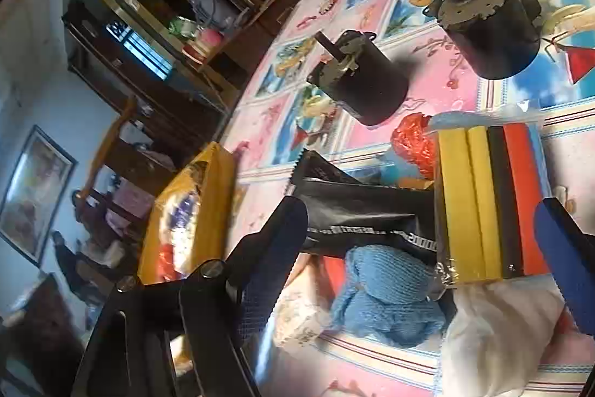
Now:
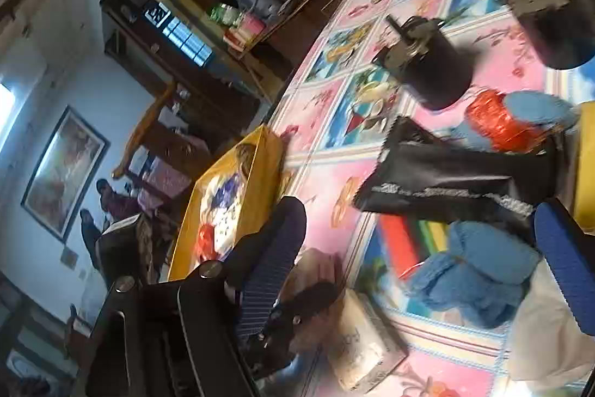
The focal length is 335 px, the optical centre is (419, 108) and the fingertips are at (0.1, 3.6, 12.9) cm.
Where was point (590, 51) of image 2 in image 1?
[525, 59]
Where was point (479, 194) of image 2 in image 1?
[385, 231]
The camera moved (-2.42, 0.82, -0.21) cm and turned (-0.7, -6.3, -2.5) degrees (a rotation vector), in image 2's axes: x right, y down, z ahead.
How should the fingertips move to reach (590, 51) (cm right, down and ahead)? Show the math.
Same point in image 1: (525, 59)
Lens distortion: too large to triangulate
Estimated depth ~ 21.9 cm
Right of the camera ~ 12.5 cm
Down from the camera ~ -4.2 cm
From the fingertips = (right, down, depth) - fingertips = (12.5, -4.2, 21.9) - (0.1, 3.6, 12.9) = (12.4, -7.8, 9.0) cm
Between the fingers? no
